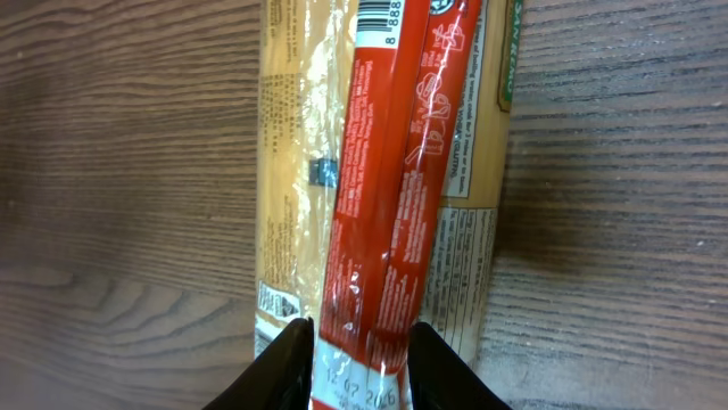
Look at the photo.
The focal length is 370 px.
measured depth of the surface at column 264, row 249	12.8 cm
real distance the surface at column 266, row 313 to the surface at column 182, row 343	9.6 cm
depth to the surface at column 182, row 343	19.8 cm
